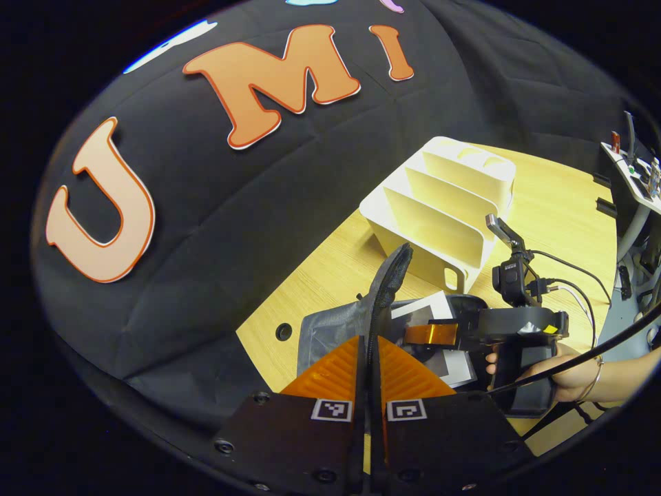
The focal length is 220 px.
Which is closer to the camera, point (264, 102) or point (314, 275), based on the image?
point (264, 102)

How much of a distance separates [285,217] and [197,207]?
0.224m

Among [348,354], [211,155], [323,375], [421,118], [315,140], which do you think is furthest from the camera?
[421,118]

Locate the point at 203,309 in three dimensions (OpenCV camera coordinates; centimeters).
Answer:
(-33.3, 17.4, 47.9)

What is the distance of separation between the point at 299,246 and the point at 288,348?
1.036 feet

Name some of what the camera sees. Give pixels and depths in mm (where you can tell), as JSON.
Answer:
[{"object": "cream bookshelf", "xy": [446, 207], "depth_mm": 452}, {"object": "table", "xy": [563, 200]}, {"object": "book", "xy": [419, 306]}, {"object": "schoolbag", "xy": [326, 331]}]

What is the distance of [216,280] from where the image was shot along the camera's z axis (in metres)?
0.477

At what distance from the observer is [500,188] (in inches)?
14.49

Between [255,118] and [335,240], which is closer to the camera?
[255,118]

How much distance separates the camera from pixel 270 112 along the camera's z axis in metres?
0.363

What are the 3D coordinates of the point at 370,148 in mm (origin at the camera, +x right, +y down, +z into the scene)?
(109, -334, 580)

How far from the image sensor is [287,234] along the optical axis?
22.38 inches

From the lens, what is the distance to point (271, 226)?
1.703 ft

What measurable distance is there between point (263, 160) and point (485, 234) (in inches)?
20.41

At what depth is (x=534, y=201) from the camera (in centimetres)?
40.7

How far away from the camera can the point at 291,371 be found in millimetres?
455

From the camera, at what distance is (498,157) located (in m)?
0.377

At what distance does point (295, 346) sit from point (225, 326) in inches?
9.02
